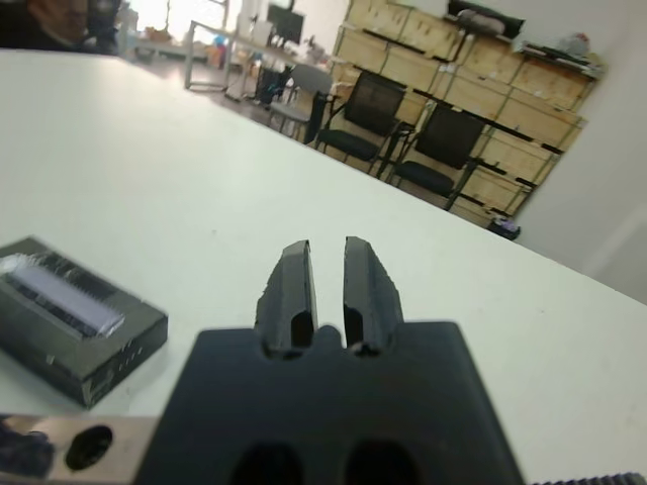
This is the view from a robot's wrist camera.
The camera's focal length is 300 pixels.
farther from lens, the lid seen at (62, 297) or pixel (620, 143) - pixel (620, 143)
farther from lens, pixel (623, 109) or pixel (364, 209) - pixel (623, 109)
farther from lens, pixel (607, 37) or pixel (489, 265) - pixel (607, 37)
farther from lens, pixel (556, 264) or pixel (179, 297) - pixel (556, 264)
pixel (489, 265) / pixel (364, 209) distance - 0.214 meters
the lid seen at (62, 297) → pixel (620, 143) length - 3.174 meters
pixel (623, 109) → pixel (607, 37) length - 0.648 meters
